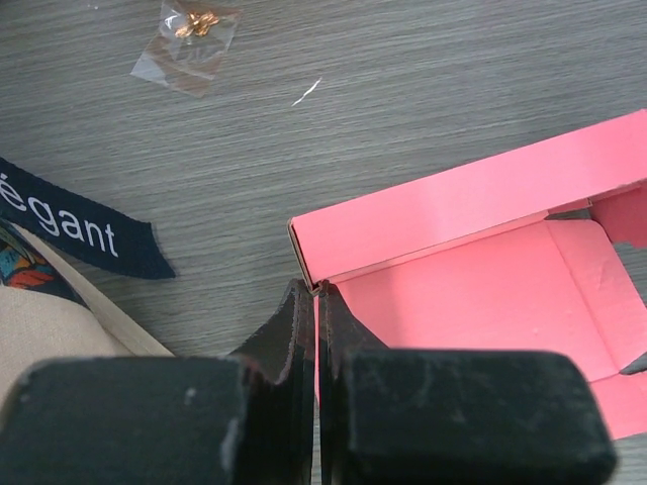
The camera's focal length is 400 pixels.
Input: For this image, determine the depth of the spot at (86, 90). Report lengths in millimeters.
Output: 260 millimeters
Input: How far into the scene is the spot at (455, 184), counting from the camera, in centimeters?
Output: 13.0 centimeters
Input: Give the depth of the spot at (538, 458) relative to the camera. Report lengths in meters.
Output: 0.029 meters
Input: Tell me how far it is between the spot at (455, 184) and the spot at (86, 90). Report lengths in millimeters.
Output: 253 millimeters
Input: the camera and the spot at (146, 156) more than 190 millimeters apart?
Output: Yes
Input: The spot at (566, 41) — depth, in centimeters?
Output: 23.3 centimeters
